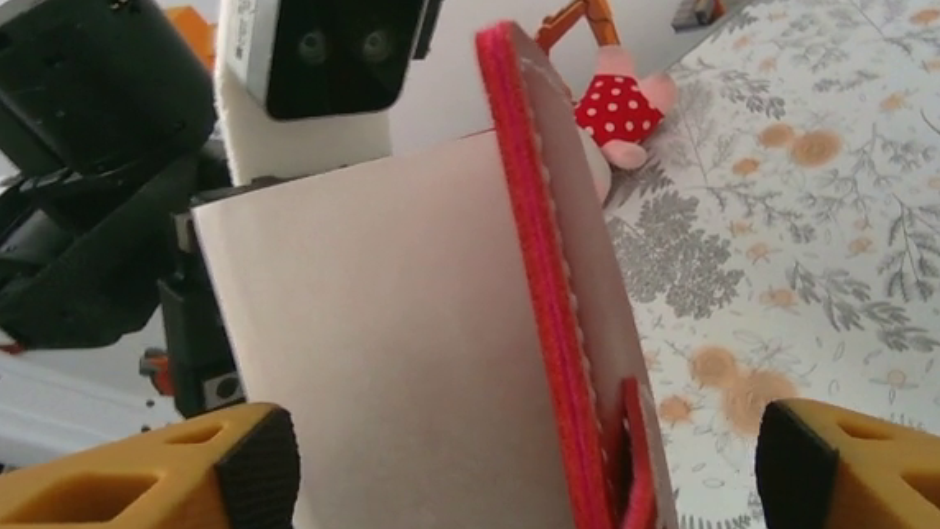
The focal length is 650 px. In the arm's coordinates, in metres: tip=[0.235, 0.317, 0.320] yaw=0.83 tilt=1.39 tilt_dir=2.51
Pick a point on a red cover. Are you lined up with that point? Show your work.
Red cover: at (585, 396)
Going straight down, the gripper lands: below the image
Offset right in the image ~ 0.015 m
Offset up in the image ~ -0.006 m (measured in the arm's xy plane; from this camera angle, the point appears above the landing spot)
Image right, in the arm's axes = (cos(yaw), sin(yaw)) = (cos(0.83), sin(0.83)) = (0.675, 0.738)
Image up, in the arm's axes = (-sin(yaw), cos(yaw)) = (-0.738, 0.675)
Move = offset right * image right + offset up * image up = 0.015 * (0.675, 0.738) + (-0.006) * (-0.738, 0.675) = (0.015, 0.007) m
Target = tip + move = (0.235, 0.317) + (0.015, 0.007) = (0.250, 0.324) m
Length of the move = sqrt(0.015**2 + 0.007**2) = 0.017 m
Lined up (within 0.02 m)? 0.017 < 0.02, so yes
